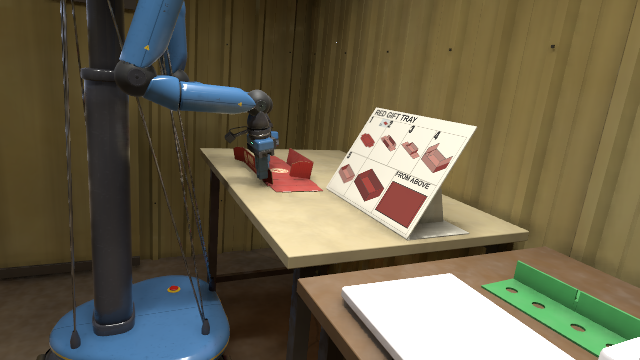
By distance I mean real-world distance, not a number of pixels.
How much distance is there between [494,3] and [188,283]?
1.47 metres

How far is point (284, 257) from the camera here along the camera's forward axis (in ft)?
2.62

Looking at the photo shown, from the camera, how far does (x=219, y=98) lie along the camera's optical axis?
3.520 ft

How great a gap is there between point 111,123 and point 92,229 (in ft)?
1.07

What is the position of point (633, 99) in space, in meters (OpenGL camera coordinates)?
(0.675, 0.173, -0.871)

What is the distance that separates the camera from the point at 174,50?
1.38m

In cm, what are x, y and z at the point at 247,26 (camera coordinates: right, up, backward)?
(-40.6, 85.9, -226.5)

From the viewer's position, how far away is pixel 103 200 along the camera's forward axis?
1174 mm

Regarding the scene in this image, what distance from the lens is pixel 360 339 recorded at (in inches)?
22.90

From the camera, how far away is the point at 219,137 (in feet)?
7.71

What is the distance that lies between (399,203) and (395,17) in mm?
954

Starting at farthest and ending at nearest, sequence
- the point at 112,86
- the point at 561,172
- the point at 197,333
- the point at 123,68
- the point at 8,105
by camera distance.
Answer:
the point at 8,105
the point at 197,333
the point at 112,86
the point at 561,172
the point at 123,68

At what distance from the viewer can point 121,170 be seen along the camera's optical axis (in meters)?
1.18

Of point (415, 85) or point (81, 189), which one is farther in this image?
point (81, 189)

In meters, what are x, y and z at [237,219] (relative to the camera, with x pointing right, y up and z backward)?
(-0.518, -0.248, -2.540)

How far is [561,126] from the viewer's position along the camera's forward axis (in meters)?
1.03

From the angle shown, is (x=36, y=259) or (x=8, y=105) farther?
(x=36, y=259)

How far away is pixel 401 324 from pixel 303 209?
0.53 metres

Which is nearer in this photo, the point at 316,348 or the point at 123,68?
the point at 123,68

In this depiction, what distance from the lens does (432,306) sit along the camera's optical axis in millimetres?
635

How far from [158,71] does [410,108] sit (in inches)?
53.51

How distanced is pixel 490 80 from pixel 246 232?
1795 millimetres

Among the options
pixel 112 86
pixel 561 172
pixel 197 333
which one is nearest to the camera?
pixel 561 172
